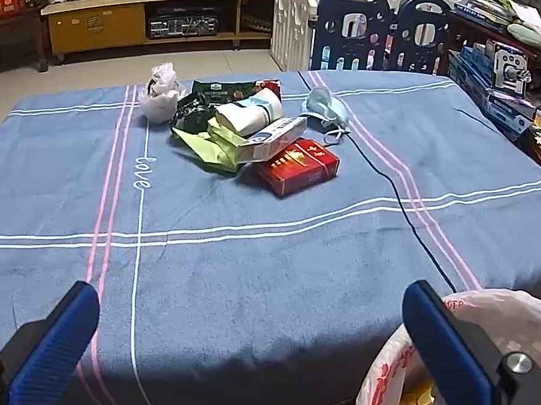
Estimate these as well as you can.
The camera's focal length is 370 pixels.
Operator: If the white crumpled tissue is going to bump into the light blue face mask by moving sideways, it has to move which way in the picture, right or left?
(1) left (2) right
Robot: (2) right
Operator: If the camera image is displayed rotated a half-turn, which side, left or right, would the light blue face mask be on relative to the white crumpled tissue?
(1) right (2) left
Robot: (2) left
